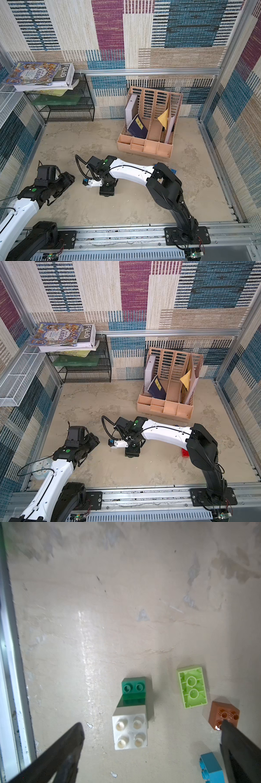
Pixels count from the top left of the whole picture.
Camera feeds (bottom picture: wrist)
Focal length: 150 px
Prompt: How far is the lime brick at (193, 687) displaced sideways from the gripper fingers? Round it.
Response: It comes to 0.05 metres right.

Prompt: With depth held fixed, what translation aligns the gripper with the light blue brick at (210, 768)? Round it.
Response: Needs 0.08 metres right and 0.13 metres down to point at the light blue brick at (210, 768).

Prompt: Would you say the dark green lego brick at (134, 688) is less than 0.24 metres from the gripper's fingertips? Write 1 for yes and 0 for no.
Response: 1

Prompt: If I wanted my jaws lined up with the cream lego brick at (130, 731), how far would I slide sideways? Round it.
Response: 0.02 metres left, approximately.

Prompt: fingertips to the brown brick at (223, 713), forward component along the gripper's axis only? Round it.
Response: Looks like 0.08 metres.

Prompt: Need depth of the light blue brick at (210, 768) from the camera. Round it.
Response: Around 0.20 metres.

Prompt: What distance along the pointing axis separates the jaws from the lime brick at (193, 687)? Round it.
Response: 0.10 metres along the approach axis.

